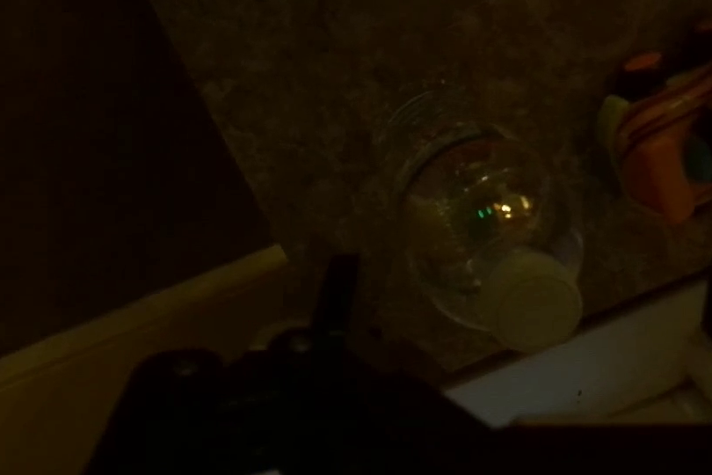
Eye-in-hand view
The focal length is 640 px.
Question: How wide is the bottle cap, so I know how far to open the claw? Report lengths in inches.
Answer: I'd put it at 1.1 inches.

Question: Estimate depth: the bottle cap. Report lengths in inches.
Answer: Estimated at 7.0 inches.

